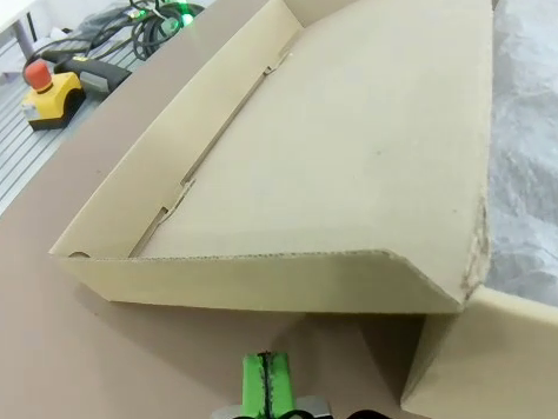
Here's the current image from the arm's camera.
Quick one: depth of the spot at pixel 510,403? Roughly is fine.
133 millimetres
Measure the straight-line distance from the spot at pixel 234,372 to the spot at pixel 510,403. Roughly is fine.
134 millimetres
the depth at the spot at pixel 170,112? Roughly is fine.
295 millimetres
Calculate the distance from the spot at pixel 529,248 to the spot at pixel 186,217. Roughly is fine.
188 millimetres
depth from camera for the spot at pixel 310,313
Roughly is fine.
225 millimetres
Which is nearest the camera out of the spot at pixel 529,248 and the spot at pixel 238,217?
the spot at pixel 529,248
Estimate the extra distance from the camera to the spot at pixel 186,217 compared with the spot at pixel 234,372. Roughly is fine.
45 millimetres
